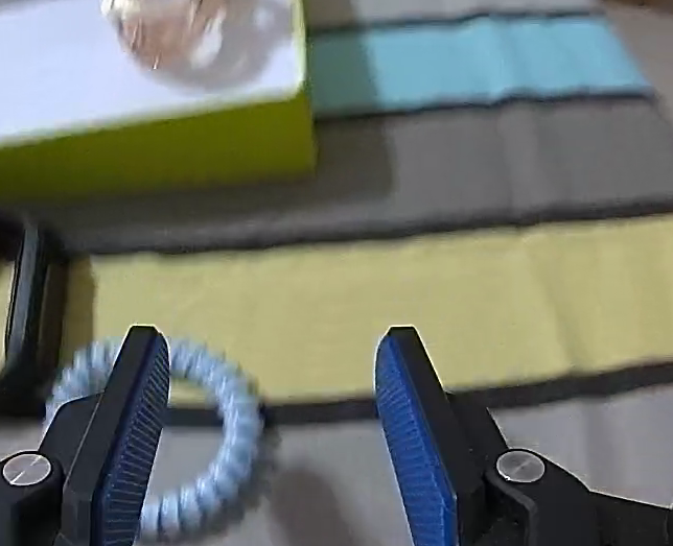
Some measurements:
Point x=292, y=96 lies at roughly 17 centimetres from the camera.
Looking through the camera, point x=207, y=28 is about 22 centimetres away.
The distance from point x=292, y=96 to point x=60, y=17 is 16 centimetres.
